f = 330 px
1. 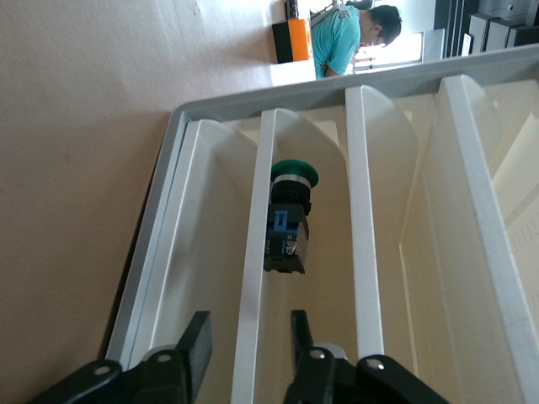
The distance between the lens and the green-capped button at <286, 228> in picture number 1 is 21.4 centimetres.
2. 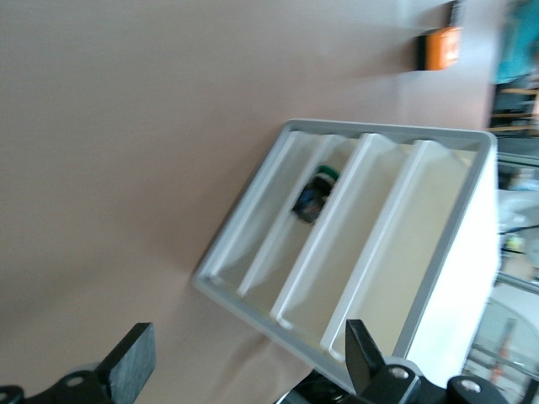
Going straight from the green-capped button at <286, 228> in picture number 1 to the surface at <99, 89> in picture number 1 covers 14.4 centimetres.
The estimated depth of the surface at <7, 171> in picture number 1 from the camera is 14.3 centimetres.
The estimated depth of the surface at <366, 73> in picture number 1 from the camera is 23.3 centimetres.
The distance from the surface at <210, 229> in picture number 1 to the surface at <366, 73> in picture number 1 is 16.6 centimetres.
